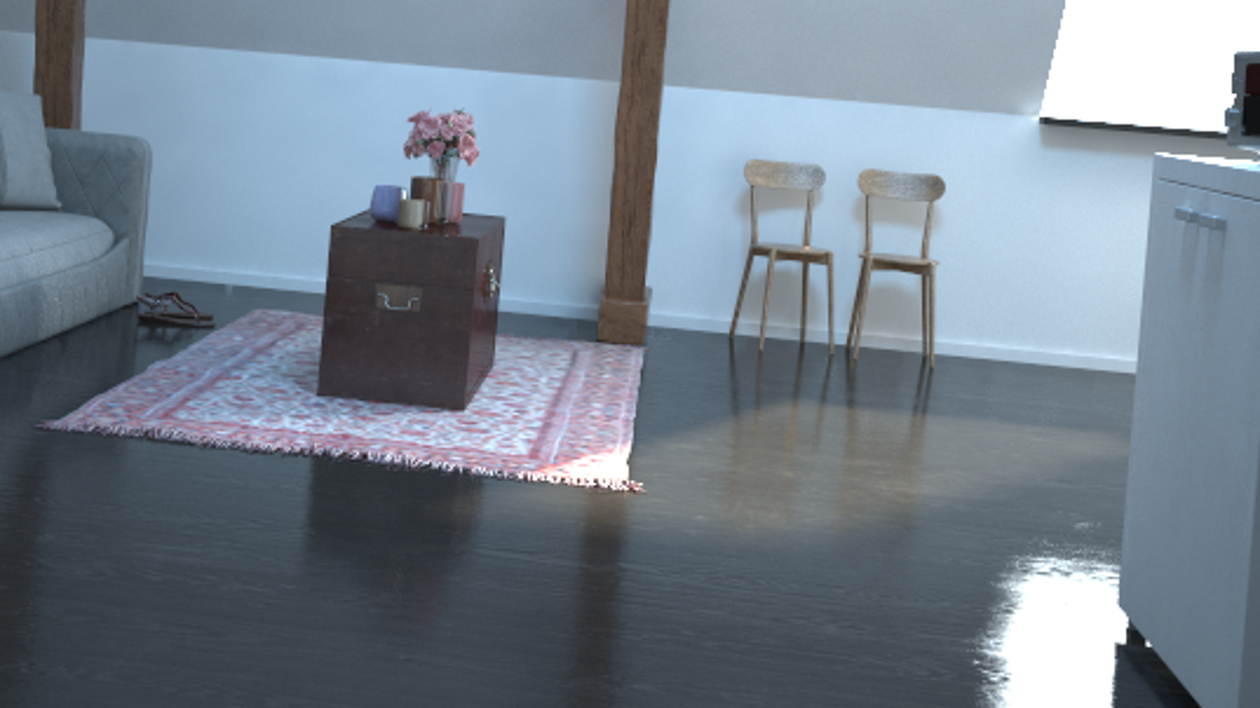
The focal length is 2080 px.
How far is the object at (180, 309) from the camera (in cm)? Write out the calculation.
Edges: (137, 315), (212, 316)
Actual size ≈ 25.7 cm
Apparent size = √((212 − 137)² + (316 − 315)²) = 75 px
Distance from the camera = focal length × actual size ÷ apparent size = 2080 × 25.7 ÷ 75 = 712.7 cm
